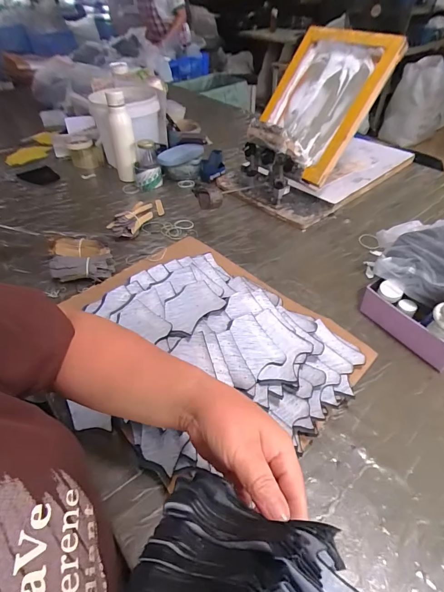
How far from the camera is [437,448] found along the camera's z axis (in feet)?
1.401

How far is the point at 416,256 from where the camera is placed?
0.536 metres

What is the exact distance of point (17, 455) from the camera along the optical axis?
25.4 centimetres

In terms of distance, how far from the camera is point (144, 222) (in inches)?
32.30

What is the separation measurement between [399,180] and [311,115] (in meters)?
0.346

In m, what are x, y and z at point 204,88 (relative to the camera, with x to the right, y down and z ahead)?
(-0.107, -1.303, 2.082)

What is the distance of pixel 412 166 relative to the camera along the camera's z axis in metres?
1.037

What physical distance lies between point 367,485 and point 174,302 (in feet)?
1.248

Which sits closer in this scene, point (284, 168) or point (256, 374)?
point (256, 374)

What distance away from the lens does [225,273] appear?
65.4cm

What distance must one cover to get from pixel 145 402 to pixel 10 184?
989 mm

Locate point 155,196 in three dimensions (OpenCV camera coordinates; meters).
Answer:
(-0.191, -0.287, 0.958)

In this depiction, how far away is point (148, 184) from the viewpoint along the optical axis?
96.3 cm

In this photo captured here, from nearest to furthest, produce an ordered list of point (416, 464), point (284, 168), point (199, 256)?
point (416, 464) → point (199, 256) → point (284, 168)

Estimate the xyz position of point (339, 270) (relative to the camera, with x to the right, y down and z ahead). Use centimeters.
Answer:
(24.9, -5.4, 70.4)

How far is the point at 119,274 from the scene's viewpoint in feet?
2.268

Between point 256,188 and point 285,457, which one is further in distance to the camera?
point 256,188

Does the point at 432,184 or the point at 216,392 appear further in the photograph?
the point at 432,184

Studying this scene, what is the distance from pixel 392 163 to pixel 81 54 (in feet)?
6.587

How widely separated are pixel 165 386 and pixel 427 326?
41.6cm

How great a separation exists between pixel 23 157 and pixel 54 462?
1159 mm

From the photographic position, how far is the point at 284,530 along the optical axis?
8.08 inches

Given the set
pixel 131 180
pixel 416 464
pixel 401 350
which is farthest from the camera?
pixel 131 180
